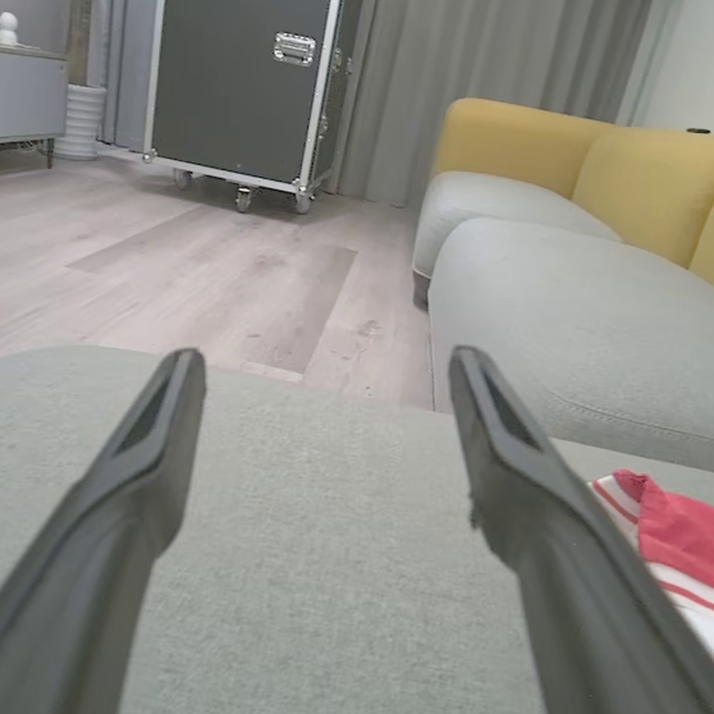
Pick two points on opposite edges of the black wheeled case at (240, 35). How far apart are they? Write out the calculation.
Physical span ≈ 73.7 cm
Edge pixels: (158, 22), (340, 52)
Apparent span = √((340 − 158)² + (52 − 22)²) = 184 px
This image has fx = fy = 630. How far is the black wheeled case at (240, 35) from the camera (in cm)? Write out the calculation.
Distance from the camera = focal length × physical span / apparent span = 630 × 73.7 / 184 = 252.3 cm
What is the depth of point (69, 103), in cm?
295.1
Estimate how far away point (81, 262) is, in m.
1.716
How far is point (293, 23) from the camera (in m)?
2.440
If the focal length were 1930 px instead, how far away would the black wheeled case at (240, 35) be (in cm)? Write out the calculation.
Distance from the camera = focal length × physical span / apparent span = 1930 × 73.7 / 184 = 773.0 cm
